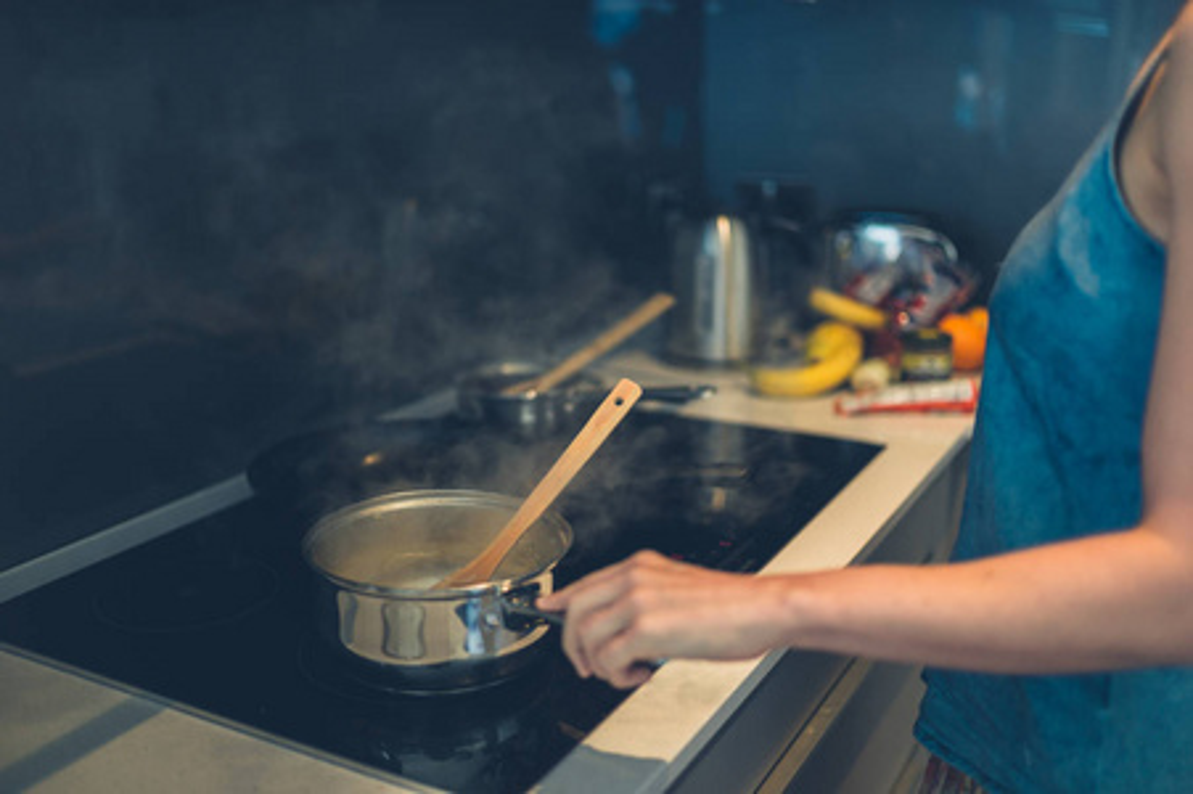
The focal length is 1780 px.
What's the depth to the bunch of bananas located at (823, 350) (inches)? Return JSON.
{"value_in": 78.5}
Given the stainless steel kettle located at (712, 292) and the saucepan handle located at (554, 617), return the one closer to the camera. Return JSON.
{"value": "saucepan handle"}
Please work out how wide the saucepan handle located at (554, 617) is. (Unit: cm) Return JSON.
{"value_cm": 2.3}
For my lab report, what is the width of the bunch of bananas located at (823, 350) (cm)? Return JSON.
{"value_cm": 9.9}
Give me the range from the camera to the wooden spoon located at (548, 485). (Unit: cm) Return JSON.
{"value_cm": 126.0}
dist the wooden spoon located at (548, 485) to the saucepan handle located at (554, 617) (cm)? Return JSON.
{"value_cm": 14.5}
